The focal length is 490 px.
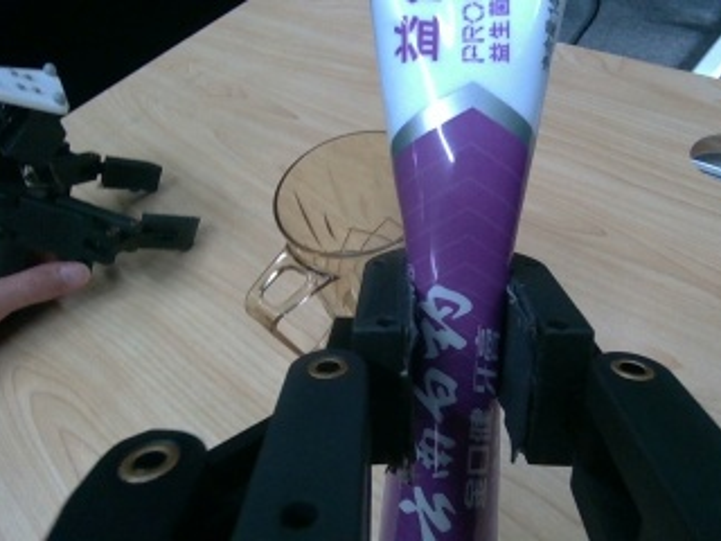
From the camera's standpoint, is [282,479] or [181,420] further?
[181,420]

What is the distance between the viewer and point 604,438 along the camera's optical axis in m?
0.06

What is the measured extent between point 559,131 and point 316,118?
20.4cm

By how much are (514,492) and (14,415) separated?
11.50 inches

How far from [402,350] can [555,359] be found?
24 mm

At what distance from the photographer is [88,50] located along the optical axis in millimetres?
1077

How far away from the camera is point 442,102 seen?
0.07 m

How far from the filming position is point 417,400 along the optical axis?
0.09 meters

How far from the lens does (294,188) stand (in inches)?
9.43

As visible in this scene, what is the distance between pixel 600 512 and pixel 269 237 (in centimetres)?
31.3

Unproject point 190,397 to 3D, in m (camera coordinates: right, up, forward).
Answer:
(-0.097, -0.073, 0.290)

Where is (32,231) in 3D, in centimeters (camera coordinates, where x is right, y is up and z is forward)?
(-18.8, 2.3, 29.8)

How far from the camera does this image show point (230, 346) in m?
0.30

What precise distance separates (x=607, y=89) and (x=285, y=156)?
266 mm

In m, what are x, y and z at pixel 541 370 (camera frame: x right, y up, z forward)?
(0.028, -0.016, 0.074)

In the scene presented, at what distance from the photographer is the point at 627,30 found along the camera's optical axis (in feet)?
4.49

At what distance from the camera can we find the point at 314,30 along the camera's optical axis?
0.53 meters

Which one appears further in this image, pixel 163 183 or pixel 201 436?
pixel 163 183

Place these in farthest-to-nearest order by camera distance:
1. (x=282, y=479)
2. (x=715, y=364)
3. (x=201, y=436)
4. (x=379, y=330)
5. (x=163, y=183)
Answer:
(x=163, y=183) > (x=201, y=436) > (x=715, y=364) > (x=379, y=330) > (x=282, y=479)

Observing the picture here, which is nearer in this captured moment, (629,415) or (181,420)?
(629,415)

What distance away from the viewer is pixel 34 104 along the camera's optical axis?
0.28m

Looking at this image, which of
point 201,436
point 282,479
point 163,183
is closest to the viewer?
point 282,479

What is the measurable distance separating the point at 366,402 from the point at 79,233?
290 millimetres
